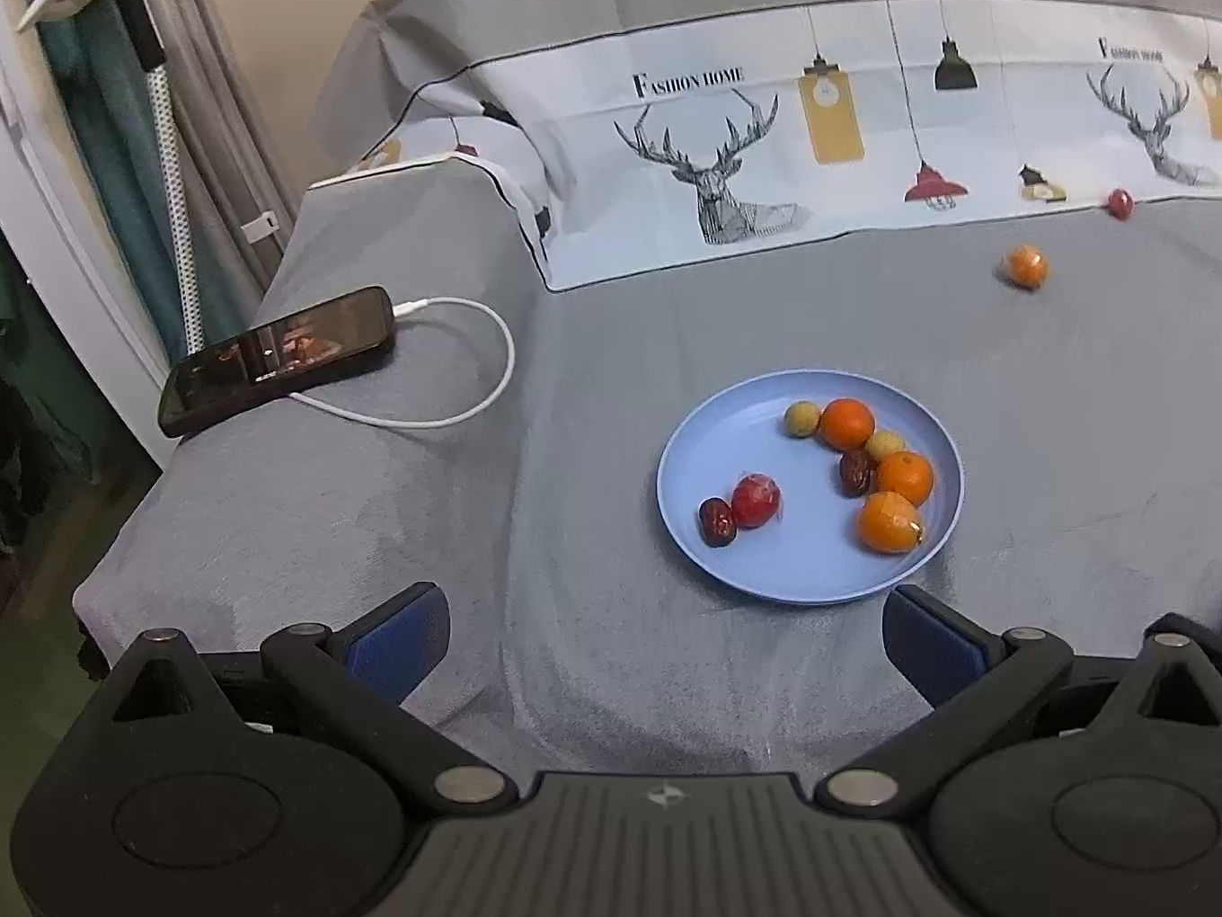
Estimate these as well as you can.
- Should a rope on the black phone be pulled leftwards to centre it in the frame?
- No.
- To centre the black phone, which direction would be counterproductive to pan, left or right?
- Right.
